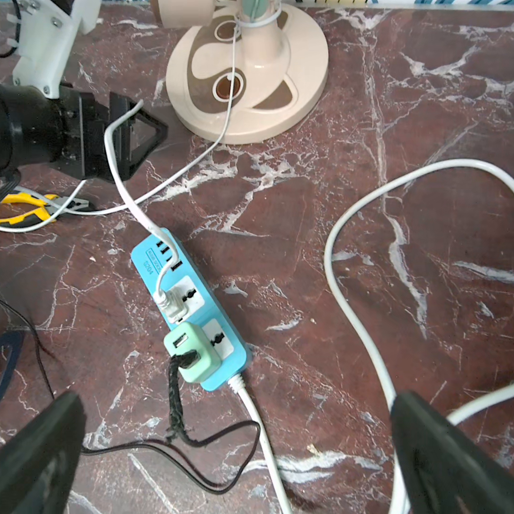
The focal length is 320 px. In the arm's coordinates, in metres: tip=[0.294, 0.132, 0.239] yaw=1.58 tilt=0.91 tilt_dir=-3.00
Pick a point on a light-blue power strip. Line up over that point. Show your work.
Light-blue power strip: pixel (147, 256)
Where the gripper would land: (279, 392)
Offset right in the image ≈ -0.131 m
Offset up in the image ≈ 0.120 m
Image right, in the arm's axes = (cos(yaw), sin(yaw)) = (cos(1.58), sin(1.58)) = (-0.009, 1.000)
Image up, in the arm's axes = (-sin(yaw), cos(yaw)) = (-1.000, -0.009)
Move = offset right × image right + offset up × image up = -0.131 × (-0.009, 1.000) + 0.120 × (-1.000, -0.009) = (-0.119, -0.132) m
Goal = tip + move = (0.294, 0.132) + (-0.119, -0.132) = (0.175, 0.000) m
Distance to move = √((-0.119)² + (-0.132)²) = 0.178 m
Already lined up (within 0.02 m)? 0.178 ≥ 0.02, so no
